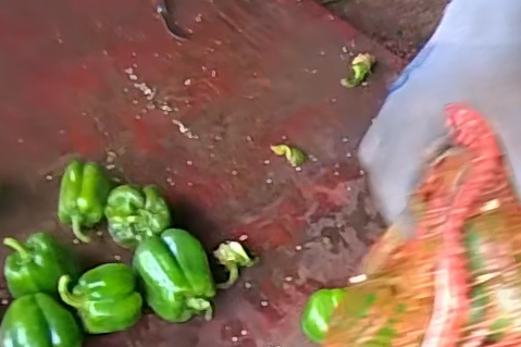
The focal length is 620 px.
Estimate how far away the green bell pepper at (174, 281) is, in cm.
69.1
